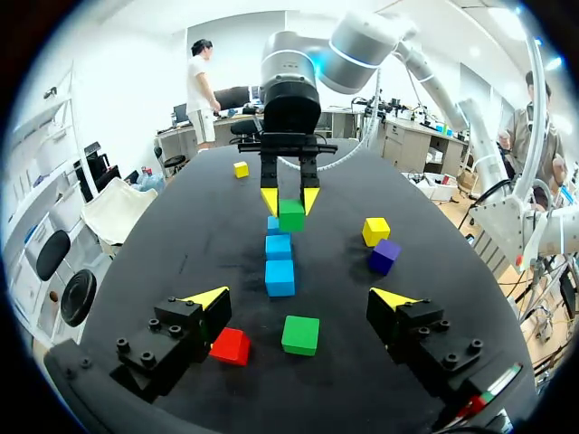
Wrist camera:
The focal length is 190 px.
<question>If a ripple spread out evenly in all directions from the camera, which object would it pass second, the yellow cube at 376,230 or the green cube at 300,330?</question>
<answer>The yellow cube</answer>
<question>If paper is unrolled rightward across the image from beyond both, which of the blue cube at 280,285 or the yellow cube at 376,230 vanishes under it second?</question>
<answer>The yellow cube</answer>
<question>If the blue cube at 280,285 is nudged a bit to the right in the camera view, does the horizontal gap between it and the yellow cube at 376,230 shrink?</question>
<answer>Yes</answer>
